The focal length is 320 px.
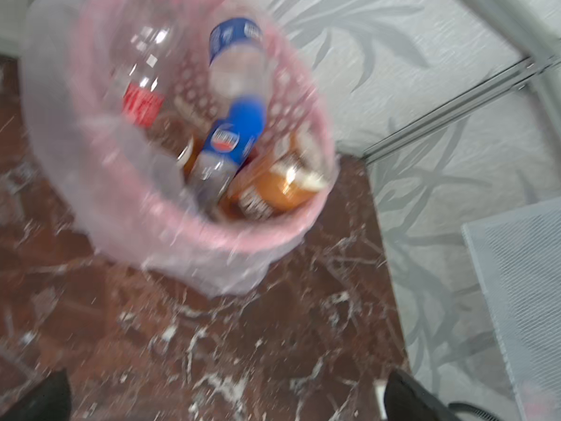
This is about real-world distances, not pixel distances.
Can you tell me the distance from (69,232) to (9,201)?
7.9cm

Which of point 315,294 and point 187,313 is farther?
point 315,294

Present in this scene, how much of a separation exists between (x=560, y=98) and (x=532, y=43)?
0.101 m

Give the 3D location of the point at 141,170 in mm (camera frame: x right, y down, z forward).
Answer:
(-100, -26, 213)

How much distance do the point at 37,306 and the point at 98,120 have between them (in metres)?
0.277

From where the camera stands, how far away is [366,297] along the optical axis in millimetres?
735

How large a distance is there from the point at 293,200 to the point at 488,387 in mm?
658

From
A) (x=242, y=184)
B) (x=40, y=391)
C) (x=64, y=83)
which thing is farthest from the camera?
(x=242, y=184)

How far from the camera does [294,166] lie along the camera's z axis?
29.8cm

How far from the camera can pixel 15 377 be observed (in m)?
0.310

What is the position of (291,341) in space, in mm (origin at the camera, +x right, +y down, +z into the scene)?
(15, 215, 570)

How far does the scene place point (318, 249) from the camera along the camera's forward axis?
0.683 meters

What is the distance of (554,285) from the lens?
0.582 metres

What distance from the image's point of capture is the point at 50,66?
0.655ft

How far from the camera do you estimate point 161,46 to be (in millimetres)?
327

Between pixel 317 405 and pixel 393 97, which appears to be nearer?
pixel 317 405

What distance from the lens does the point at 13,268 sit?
1.101 feet

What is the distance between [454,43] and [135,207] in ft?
2.102

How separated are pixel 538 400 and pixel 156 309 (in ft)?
2.033

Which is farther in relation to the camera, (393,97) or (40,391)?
(393,97)

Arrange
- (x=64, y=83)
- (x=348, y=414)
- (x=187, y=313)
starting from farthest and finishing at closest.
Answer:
(x=348, y=414), (x=187, y=313), (x=64, y=83)

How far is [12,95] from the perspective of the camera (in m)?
0.385

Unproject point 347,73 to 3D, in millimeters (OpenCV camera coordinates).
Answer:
(123, -245, 636)
